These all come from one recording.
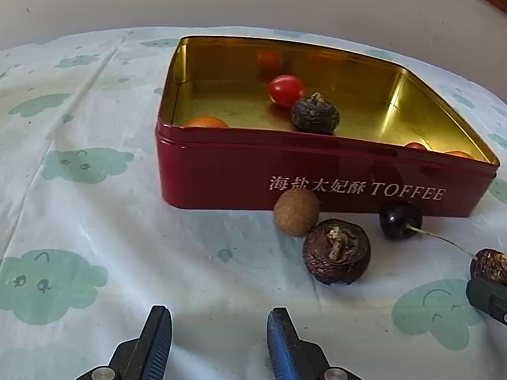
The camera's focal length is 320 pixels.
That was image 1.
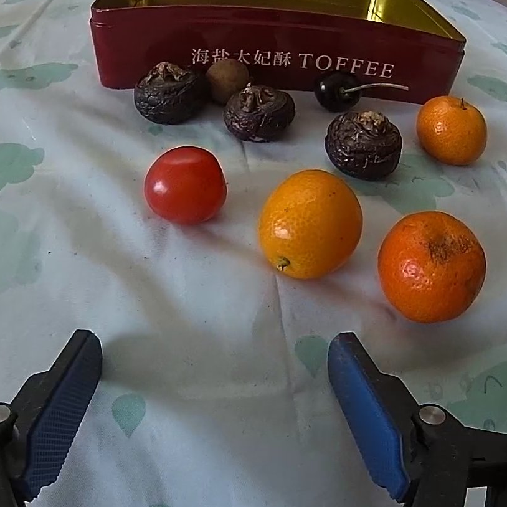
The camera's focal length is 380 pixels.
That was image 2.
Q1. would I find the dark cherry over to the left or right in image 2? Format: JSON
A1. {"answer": "right"}

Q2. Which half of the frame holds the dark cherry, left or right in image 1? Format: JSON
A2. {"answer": "right"}

